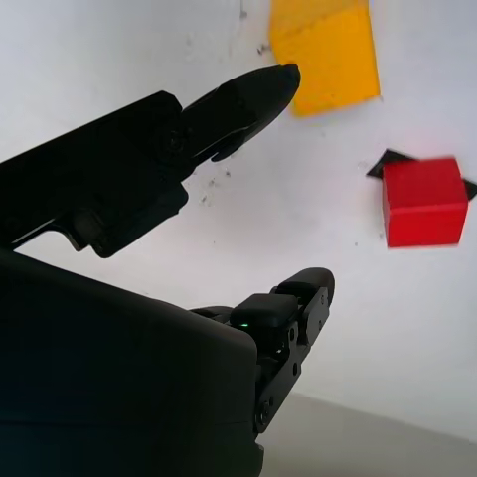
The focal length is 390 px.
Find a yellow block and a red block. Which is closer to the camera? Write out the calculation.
Yellow block: at (324, 35), depth ≈ 17.9 cm
Red block: at (425, 199), depth ≈ 26.1 cm
Comparison: 17.9 < 26.1
Closer to the camera: yellow block
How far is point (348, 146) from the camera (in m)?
0.286
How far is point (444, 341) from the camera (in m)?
0.504
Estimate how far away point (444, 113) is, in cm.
25.2
